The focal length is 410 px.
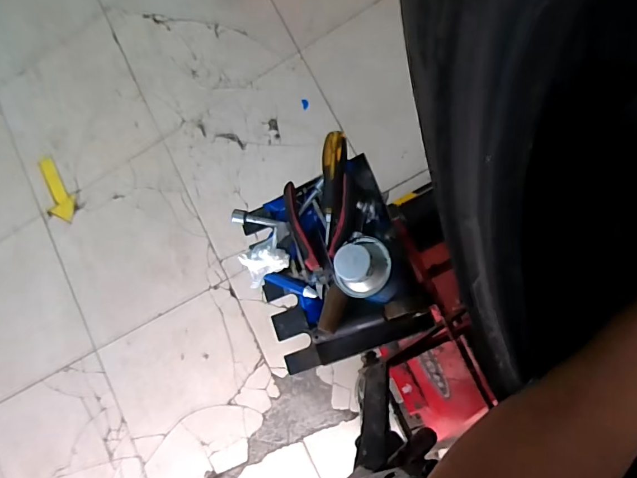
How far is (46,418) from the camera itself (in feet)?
4.526

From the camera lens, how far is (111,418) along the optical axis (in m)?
1.409

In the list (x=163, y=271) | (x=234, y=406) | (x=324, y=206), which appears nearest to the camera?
(x=324, y=206)

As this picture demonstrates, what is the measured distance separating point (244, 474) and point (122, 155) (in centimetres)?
128.7

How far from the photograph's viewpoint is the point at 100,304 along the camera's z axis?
1.518 m

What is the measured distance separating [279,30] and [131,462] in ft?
5.541

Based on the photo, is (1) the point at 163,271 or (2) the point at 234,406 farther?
(1) the point at 163,271

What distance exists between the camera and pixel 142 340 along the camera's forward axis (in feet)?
4.694

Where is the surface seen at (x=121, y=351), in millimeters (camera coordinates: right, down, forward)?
(-723, 413, 1421)

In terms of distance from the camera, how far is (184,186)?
1.530m

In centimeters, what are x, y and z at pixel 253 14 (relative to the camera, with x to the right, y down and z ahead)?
(-25.4, -84.9, 160.5)

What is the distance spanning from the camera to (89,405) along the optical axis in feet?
4.655

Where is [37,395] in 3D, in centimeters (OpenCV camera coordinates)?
(-101.1, 56.3, 137.2)

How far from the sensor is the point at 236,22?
159.9 cm

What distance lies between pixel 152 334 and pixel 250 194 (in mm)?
625

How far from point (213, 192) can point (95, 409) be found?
91.7 cm

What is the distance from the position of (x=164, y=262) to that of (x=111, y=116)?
651mm

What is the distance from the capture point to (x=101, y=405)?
142.2cm

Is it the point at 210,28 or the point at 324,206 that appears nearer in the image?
the point at 324,206

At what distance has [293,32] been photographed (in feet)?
5.230

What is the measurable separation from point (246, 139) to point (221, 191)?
0.696 ft

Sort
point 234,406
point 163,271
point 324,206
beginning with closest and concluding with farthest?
point 324,206
point 234,406
point 163,271

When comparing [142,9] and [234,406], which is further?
[142,9]
